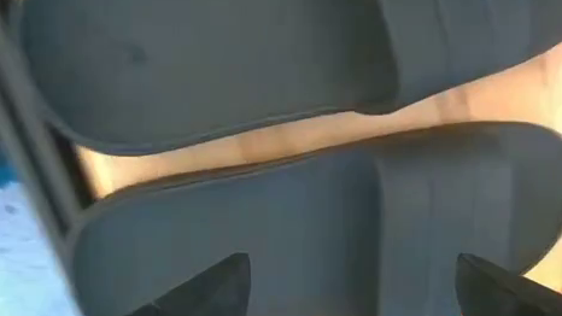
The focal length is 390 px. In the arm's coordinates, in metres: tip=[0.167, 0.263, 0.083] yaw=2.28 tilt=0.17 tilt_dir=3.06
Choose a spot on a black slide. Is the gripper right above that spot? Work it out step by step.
Black slide: at (353, 220)
Spot straight below the gripper: (324, 199)
Offset right in the image ≈ 0.014 m
Offset up in the image ≈ -0.011 m
Image right, in the arm's axes = (cos(yaw), sin(yaw)) = (cos(2.28), sin(2.28)) = (-0.651, 0.759)
Image up, in the arm's axes = (-sin(yaw), cos(yaw)) = (-0.759, -0.651)
Move = offset right · image right + offset up · image up = 0.014 · (-0.651, 0.759) + (-0.011) · (-0.759, -0.651) = (-0.001, 0.018) m
Target = tip + move = (0.167, 0.263) + (-0.001, 0.018) = (0.166, 0.281) m
Length of the move = √((-0.001)² + 0.018²) = 0.018 m
Lined up (within 0.02 m)? 0.018 < 0.02, so yes
